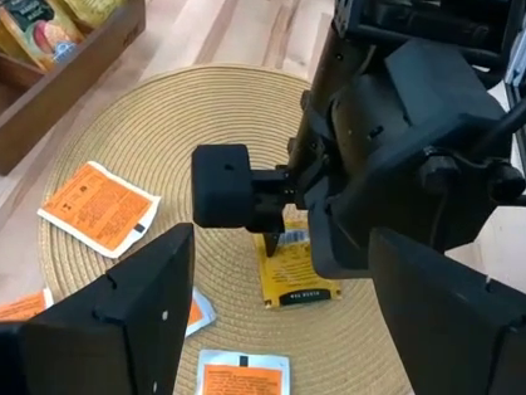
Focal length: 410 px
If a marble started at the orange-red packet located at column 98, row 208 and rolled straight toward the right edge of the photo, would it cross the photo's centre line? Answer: yes
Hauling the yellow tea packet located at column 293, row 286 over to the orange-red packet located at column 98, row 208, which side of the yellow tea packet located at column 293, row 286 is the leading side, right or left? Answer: left
